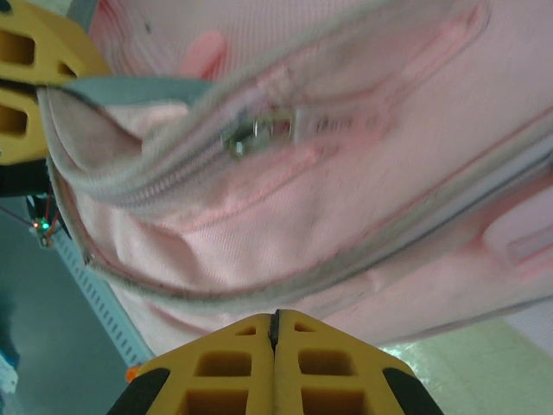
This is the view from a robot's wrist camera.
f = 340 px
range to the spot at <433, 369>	227 mm.
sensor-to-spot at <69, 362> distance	489 mm.
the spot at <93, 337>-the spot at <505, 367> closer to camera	The spot at <505, 367>.
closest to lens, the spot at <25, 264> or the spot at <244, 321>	The spot at <244, 321>.
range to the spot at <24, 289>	543 mm.
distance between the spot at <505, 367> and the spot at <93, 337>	461 mm.
